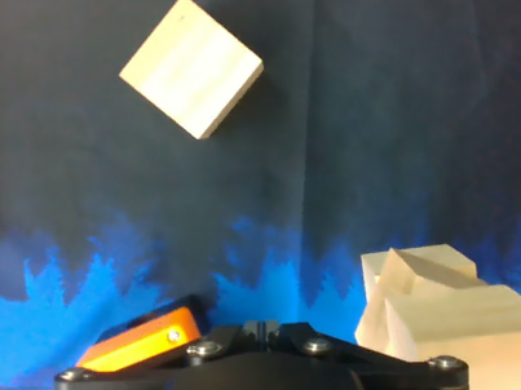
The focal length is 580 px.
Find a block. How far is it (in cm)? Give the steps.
Position in the image: (193, 70)
Edge pixels: (150, 34), (235, 103)
Size in the image = sqrt((235 - 150)^2 + (103 - 34)^2) = 109 px
Real size: about 6.3 cm
Depth = focal length * real size / size in the image = 580 * 6.3 / 109 = 33.5 cm
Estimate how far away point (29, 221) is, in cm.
40.6
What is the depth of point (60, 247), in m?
0.41
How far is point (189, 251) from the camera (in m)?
0.41
